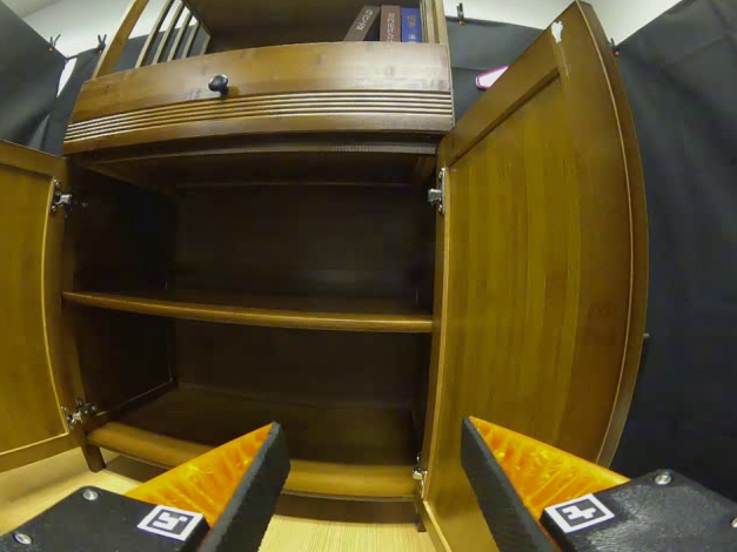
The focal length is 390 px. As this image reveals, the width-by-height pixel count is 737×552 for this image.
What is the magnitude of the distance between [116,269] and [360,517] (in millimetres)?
653

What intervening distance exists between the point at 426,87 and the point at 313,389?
0.718 m

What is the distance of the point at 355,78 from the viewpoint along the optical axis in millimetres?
395

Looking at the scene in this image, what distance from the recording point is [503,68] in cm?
92.9

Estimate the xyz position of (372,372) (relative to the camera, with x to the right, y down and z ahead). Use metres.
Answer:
(0.008, 0.245, 0.809)

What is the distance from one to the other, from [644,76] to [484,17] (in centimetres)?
66.8

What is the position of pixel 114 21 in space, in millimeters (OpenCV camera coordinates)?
(-1064, -1166, 922)

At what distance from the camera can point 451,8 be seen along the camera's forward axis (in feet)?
3.266

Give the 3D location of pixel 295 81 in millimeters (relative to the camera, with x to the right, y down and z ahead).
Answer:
(-90, -270, 398)

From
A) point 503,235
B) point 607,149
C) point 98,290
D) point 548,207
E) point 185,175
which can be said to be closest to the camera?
point 607,149

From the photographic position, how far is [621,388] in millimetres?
121

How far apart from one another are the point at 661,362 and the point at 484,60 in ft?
3.686

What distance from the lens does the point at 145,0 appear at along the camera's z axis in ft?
1.483

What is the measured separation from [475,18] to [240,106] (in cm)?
120.9

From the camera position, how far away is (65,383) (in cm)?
43.5

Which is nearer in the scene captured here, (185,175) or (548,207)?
(548,207)

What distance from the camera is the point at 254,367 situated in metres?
0.823

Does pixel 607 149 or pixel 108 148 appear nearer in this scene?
pixel 607 149

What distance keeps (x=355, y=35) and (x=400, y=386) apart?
85.8cm

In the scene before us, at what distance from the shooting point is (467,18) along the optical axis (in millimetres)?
953

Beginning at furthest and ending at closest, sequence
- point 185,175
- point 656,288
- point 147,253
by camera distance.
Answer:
point 656,288 > point 147,253 > point 185,175

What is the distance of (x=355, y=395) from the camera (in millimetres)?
809

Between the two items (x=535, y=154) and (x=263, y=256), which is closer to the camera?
(x=535, y=154)
